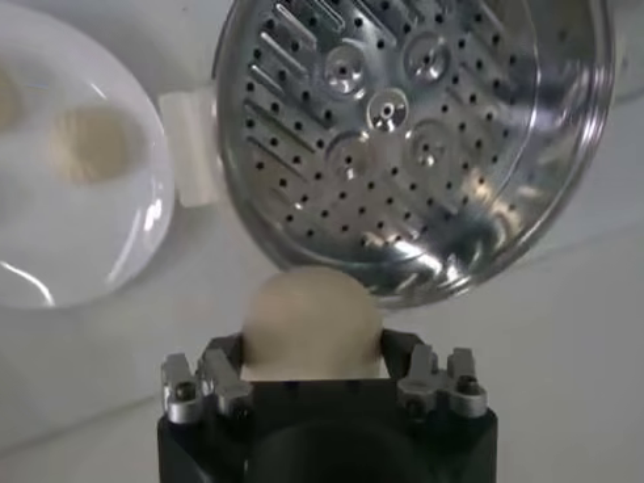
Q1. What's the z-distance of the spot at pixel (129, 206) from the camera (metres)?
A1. 0.491 metres

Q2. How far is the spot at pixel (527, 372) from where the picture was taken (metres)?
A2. 0.550 metres

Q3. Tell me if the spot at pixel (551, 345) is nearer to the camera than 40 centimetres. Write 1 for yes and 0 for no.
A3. 0

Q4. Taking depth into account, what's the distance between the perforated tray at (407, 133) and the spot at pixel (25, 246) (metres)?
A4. 0.442 metres

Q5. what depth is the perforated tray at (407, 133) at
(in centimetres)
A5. 39.3 centimetres

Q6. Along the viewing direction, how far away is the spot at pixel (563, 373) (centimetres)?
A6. 54.6 centimetres

